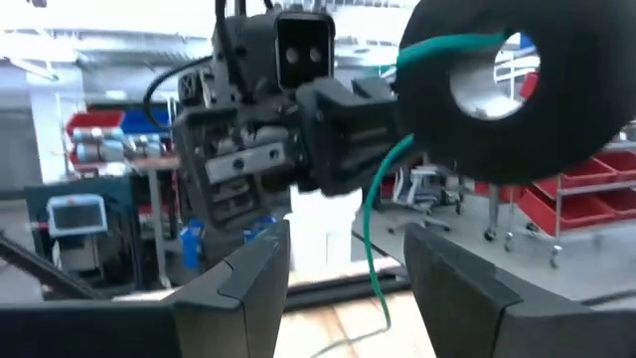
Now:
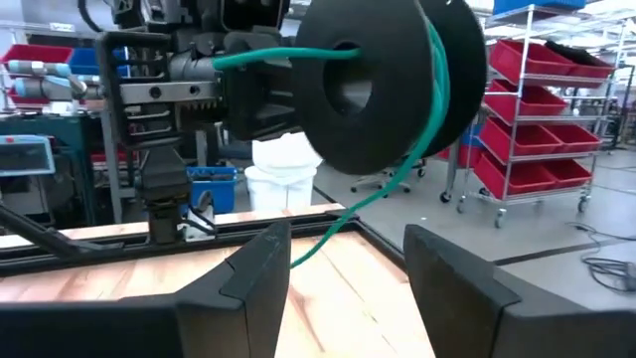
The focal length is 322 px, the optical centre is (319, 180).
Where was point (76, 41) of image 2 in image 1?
[127, 106]
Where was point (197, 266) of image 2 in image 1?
hidden
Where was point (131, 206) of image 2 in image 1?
[175, 259]
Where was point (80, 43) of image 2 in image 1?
[131, 107]
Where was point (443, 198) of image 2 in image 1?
[488, 236]
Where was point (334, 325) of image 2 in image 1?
out of view
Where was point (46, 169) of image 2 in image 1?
[99, 226]
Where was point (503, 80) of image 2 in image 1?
hidden
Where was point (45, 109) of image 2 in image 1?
[101, 171]
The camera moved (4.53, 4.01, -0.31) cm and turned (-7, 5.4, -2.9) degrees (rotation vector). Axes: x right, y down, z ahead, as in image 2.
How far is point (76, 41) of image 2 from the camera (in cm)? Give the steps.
In image 1: (127, 106)
Lens distortion: small
With the camera's turn undone = (127, 106) rotated by (7, -5.4, 2.9) degrees = (80, 45)
Shift in x = 80 - 76 = 4 px, too small to triangulate
Depth by eye: about 353.7 cm
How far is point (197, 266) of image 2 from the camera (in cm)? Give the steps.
In image 1: hidden, so can't triangulate
Depth by eye: about 52.6 cm
